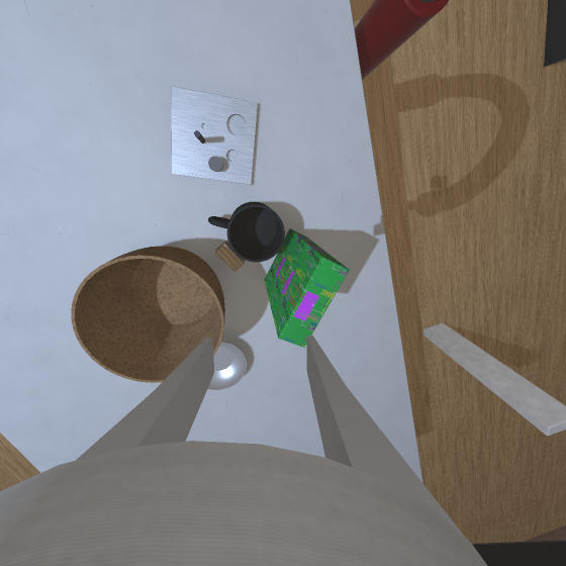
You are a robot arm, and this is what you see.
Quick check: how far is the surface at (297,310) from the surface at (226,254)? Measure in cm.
21

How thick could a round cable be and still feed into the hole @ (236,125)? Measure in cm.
3

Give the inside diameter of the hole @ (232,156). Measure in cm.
2

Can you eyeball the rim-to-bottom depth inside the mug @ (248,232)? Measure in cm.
8

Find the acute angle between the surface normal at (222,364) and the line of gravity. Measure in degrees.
1

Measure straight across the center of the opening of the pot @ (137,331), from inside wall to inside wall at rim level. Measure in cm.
20

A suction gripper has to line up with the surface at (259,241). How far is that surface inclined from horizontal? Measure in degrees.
1

